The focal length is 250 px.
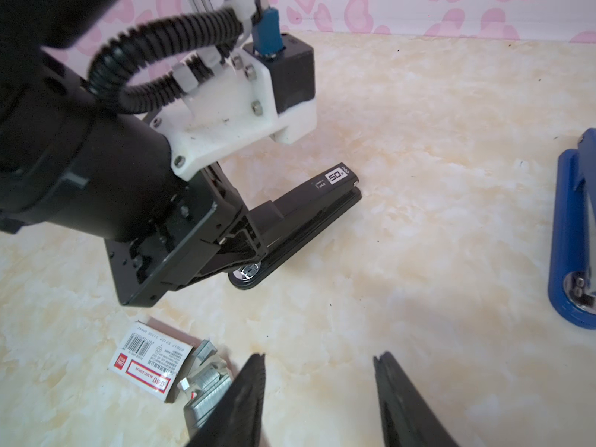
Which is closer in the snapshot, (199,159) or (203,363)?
(199,159)

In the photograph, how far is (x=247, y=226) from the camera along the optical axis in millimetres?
162

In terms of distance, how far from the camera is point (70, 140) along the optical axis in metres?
0.095

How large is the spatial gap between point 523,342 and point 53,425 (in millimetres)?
378

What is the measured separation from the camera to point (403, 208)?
238mm

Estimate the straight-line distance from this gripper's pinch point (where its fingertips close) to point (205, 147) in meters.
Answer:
0.105

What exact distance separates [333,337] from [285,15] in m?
0.599

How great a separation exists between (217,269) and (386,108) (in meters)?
0.278

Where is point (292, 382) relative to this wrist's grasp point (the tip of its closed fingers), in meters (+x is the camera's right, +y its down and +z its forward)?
(-0.010, 0.062, 0.097)

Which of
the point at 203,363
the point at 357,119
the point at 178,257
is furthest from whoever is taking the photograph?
the point at 357,119

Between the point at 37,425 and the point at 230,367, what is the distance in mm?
176

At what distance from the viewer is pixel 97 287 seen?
295mm

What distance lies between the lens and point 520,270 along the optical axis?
0.182m

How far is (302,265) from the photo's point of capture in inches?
9.35

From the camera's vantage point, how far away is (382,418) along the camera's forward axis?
0.276ft

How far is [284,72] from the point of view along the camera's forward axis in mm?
127

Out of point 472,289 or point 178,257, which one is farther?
point 472,289

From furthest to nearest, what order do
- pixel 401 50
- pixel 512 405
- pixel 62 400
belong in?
1. pixel 401 50
2. pixel 62 400
3. pixel 512 405

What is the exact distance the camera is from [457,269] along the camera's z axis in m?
0.196

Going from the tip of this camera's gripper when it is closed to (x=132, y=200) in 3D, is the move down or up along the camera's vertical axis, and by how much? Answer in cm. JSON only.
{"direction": "up", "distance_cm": 6.0}

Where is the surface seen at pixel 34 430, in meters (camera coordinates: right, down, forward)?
(-0.222, 0.165, 0.231)

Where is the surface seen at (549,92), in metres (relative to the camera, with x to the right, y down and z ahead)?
(0.284, -0.139, 0.259)

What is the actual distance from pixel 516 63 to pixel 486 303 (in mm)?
305

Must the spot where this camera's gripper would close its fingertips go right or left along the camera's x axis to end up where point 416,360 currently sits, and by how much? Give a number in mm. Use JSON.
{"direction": "right", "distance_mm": 79}

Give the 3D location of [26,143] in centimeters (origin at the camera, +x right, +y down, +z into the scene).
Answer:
(-8.5, -2.4, 8.6)

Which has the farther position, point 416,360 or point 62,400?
point 62,400

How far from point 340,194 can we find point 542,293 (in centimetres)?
17.1
